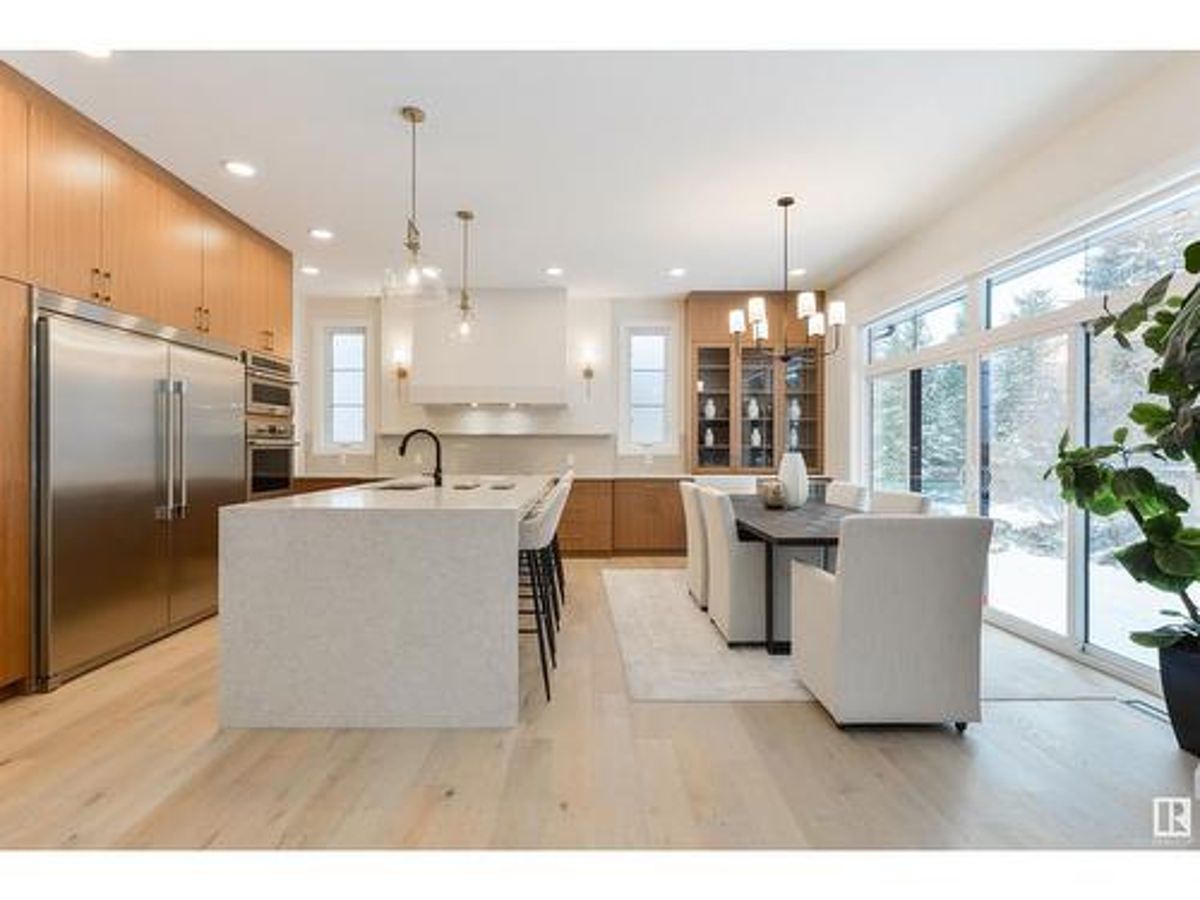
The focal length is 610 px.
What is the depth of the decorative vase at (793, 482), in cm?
388.7
